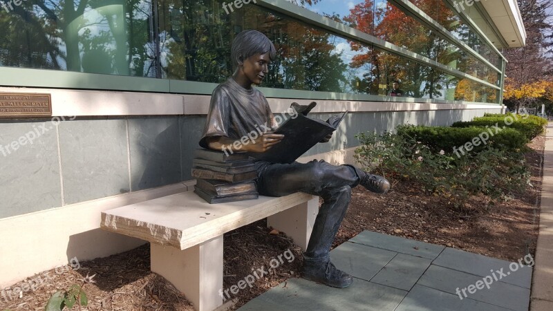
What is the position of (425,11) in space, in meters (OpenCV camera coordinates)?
(3.94, -3.81, 10.06)

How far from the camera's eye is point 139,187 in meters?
3.30

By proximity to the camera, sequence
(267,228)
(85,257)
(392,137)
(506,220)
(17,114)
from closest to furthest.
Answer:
(17,114)
(85,257)
(267,228)
(506,220)
(392,137)

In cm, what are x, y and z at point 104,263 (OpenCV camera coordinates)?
(-133, 84, 296)

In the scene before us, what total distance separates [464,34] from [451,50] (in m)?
1.94

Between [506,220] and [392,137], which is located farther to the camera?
[392,137]

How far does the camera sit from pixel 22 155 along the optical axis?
2.54 meters

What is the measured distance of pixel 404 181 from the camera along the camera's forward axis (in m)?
6.43

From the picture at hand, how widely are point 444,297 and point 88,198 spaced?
282 cm

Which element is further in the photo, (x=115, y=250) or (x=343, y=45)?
(x=343, y=45)

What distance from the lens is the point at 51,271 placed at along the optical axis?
272 centimetres

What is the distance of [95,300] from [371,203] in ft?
12.6

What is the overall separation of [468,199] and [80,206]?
4714 millimetres

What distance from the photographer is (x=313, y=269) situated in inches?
120

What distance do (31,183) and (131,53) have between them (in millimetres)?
1377

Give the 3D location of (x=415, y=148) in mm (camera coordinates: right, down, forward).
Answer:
(2556, -121, 6980)

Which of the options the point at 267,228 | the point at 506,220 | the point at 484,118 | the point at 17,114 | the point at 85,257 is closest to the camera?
the point at 17,114

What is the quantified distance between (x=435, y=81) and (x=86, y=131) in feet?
35.5

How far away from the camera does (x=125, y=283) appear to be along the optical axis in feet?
8.74

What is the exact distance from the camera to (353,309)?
2646mm

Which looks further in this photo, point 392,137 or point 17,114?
point 392,137

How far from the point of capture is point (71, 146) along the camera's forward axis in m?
2.80

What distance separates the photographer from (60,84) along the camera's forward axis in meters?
2.70
